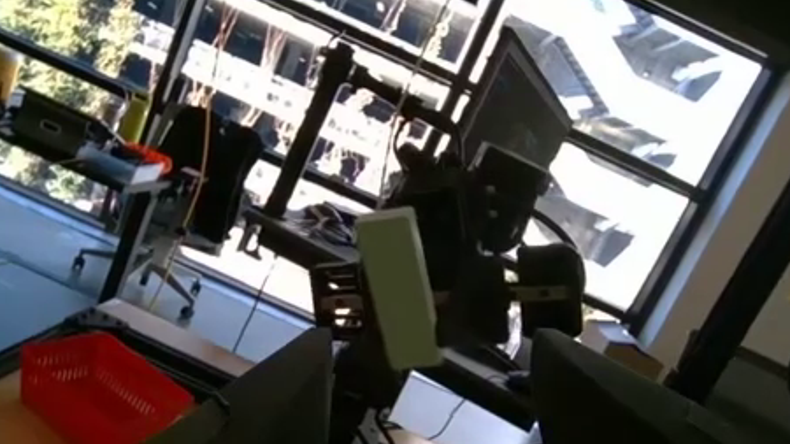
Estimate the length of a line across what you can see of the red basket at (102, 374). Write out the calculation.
Actual span ≈ 11.9 cm
Opposite edges: (58, 431), (130, 349)
Apparent span = √((130 − 58)² + (431 − 349)²) = 109 px
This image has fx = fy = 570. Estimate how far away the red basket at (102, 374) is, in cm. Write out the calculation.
Distance = focal length × actual span ÷ apparent span = 570 × 11.9 ÷ 109 = 62.2 cm
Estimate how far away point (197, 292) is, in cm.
333.8
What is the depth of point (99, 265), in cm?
327.1
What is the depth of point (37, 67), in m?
3.452
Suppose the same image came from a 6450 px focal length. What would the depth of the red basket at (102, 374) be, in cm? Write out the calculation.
Distance = focal length × actual span ÷ apparent span = 6450 × 11.9 ÷ 109 = 704.2 cm
